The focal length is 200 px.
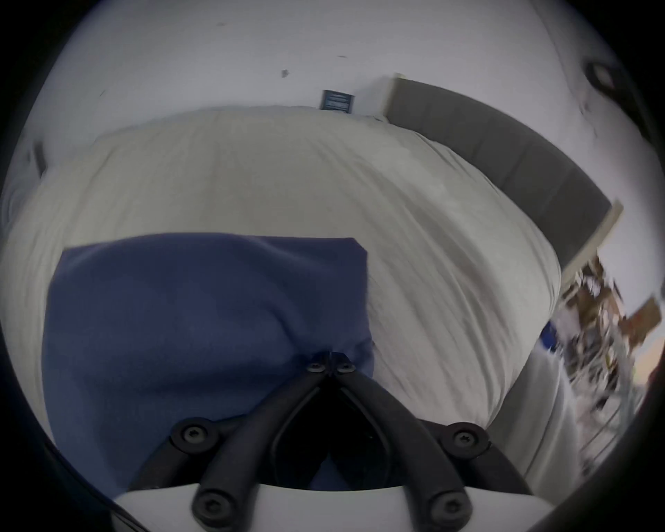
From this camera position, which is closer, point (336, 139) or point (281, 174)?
point (281, 174)

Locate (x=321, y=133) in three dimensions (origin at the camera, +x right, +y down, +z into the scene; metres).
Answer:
(-0.026, -0.308, 0.389)

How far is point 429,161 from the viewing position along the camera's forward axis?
0.456m

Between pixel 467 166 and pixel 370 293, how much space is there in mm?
680

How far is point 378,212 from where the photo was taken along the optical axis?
0.768 ft

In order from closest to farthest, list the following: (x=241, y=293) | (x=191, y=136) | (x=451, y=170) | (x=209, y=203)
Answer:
1. (x=241, y=293)
2. (x=209, y=203)
3. (x=191, y=136)
4. (x=451, y=170)

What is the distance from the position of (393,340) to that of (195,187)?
0.851 ft

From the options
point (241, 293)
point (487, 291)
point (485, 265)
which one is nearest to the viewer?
point (241, 293)

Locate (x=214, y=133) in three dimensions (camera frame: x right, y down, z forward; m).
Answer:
(-0.242, -0.273, 0.296)

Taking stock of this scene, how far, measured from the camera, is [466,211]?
33.0 cm

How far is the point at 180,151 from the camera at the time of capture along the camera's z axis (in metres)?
0.231

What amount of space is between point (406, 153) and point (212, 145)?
1.465ft

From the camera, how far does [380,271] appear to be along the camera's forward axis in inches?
6.95

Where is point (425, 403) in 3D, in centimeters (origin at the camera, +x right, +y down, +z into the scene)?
(6.6, 9.8, 11.0)

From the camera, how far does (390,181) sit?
30.1cm

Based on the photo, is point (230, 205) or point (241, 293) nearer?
point (241, 293)

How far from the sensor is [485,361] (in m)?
0.138

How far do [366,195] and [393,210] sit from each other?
4.1cm

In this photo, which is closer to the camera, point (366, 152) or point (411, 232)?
point (411, 232)

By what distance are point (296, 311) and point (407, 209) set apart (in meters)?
0.217

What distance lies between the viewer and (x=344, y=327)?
0.408 ft

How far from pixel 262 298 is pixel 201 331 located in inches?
1.72

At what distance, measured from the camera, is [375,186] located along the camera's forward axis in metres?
0.274
